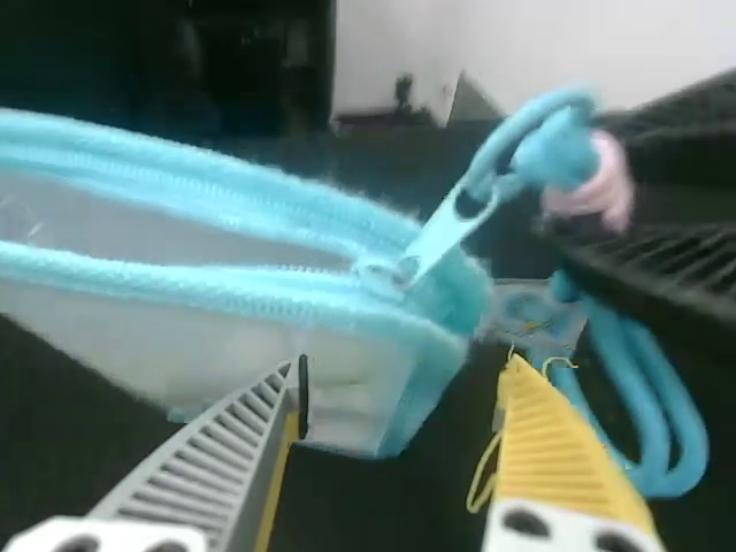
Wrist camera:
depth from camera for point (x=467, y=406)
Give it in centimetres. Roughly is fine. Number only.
31

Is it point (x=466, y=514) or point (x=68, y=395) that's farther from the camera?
point (x=68, y=395)

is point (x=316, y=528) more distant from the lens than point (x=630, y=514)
yes

